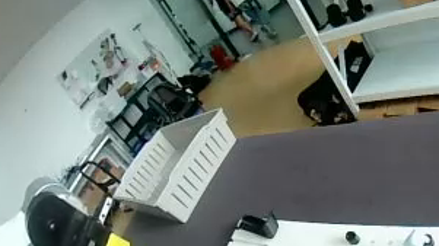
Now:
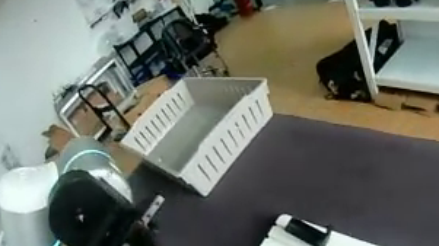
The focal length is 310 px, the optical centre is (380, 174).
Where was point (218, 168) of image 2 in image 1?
[191, 194]
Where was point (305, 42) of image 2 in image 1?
[286, 81]
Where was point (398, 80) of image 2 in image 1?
[375, 93]
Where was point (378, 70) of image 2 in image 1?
[354, 88]
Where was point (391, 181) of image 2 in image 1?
[333, 164]
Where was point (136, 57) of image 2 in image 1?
[129, 130]
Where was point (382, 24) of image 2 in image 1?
[351, 44]
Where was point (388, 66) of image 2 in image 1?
[363, 82]
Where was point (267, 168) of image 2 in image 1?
[232, 184]
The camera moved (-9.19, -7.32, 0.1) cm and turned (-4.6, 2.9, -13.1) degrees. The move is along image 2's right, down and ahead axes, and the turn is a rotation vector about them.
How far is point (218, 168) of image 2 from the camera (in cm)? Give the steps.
In image 1: (191, 194)
Lens distortion: too large to triangulate
Depth: about 47.7 cm
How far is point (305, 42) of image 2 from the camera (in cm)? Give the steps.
In image 1: (286, 81)
Lens distortion: too large to triangulate
Depth: about 248.8 cm
